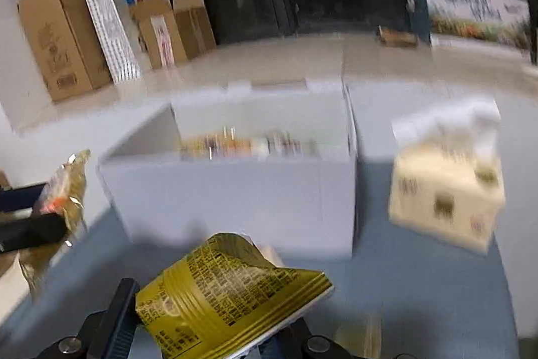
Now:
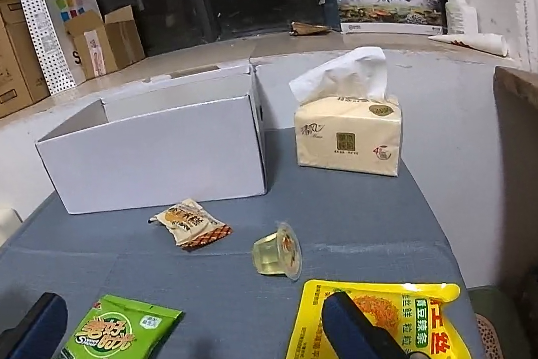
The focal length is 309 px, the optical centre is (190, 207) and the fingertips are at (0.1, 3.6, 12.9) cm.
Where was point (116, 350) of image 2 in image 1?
out of view
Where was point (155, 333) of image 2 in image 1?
out of view
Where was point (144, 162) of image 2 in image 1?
[223, 203]
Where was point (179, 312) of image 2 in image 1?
out of view
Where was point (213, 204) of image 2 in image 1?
[294, 257]
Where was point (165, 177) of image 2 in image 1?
[244, 217]
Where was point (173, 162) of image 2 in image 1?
[256, 207]
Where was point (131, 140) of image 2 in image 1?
[209, 182]
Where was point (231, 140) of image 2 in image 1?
[321, 199]
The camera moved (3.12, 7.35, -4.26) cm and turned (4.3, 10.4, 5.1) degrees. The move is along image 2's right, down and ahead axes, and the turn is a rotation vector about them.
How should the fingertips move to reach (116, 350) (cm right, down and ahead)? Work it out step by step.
Same point in image 1: out of view, so can't triangulate
Depth by eye ≈ 21.0 cm
Right of the camera ≈ -5.6 cm
Down from the camera ≈ 10.8 cm
From the fingertips = (right, down, depth) - fingertips = (-5.6, 10.8, 21.0) - (0.1, 3.6, 12.9) = (-5.7, 7.2, 8.1) cm
Between the fingers? no
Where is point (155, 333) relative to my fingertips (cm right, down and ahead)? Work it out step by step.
Same point in image 1: out of view, so can't triangulate
Depth by eye ≈ 21.6 cm
Right of the camera ≈ -2.6 cm
Down from the camera ≈ 9.4 cm
From the fingertips = (right, down, depth) - fingertips = (-2.6, 9.4, 21.6) - (0.1, 3.6, 12.9) = (-2.7, 5.8, 8.7) cm
Between the fingers? no
